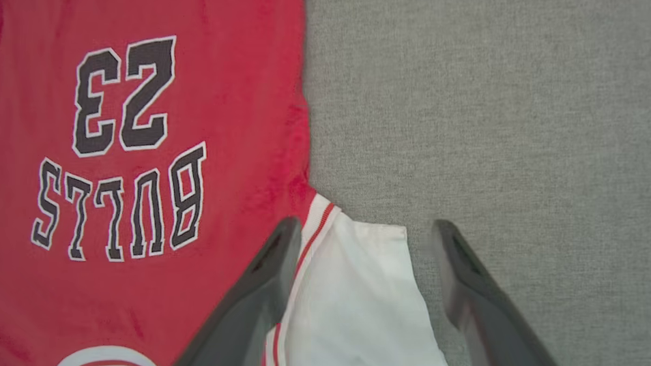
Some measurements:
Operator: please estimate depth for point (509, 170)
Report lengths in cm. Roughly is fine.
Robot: About 18 cm
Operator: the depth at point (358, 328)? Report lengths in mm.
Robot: About 183 mm
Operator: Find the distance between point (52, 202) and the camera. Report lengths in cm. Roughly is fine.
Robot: About 27 cm
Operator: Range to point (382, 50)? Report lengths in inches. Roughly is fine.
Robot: About 8 in
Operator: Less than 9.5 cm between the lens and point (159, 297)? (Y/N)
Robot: N
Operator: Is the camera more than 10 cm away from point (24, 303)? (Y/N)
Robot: Y
